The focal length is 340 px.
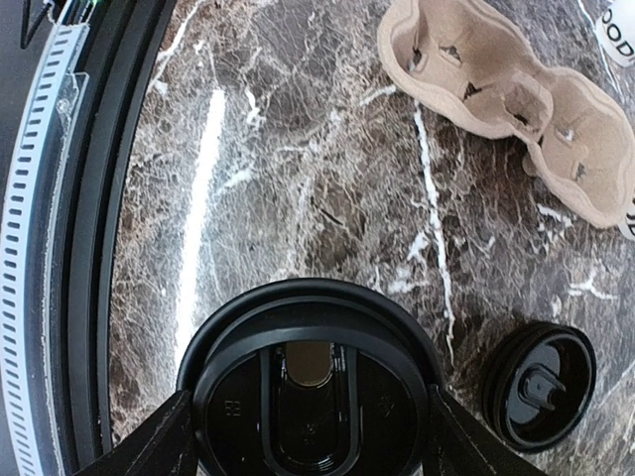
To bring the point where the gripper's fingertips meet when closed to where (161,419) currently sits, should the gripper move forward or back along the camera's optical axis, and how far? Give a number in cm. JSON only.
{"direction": "back", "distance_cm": 2.2}

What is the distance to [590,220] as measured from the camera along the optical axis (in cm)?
16.8

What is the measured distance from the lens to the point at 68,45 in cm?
21.0

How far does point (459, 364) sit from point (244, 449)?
0.582 feet

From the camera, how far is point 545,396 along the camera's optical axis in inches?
7.08

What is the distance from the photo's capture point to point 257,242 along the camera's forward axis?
211 millimetres

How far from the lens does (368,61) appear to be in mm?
215

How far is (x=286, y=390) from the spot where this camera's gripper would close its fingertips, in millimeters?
10

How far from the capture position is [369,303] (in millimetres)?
99

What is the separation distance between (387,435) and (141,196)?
8.02 inches

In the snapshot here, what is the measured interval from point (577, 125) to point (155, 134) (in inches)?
12.48

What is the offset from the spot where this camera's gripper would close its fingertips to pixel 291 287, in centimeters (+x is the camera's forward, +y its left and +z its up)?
(0.7, 0.5, 3.7)

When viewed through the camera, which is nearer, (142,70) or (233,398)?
(233,398)

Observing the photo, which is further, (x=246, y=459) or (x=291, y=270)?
(x=291, y=270)

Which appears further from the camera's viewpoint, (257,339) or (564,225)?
(564,225)

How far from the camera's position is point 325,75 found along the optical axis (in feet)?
0.70

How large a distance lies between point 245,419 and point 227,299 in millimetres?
127

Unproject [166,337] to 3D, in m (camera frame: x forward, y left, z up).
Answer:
(0.208, 0.095, -0.067)

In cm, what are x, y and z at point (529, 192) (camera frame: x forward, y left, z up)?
(21.4, -16.4, 3.4)

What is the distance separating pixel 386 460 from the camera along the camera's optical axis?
0.09 meters

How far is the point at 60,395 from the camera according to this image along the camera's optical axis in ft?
0.67

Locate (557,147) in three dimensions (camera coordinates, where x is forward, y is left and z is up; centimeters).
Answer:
(21.1, -19.6, 7.2)

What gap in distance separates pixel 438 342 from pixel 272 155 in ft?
0.54

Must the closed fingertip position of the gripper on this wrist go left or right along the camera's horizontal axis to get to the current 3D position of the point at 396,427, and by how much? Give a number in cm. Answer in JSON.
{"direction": "right", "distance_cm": 2.5}

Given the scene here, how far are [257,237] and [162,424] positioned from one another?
0.487 feet
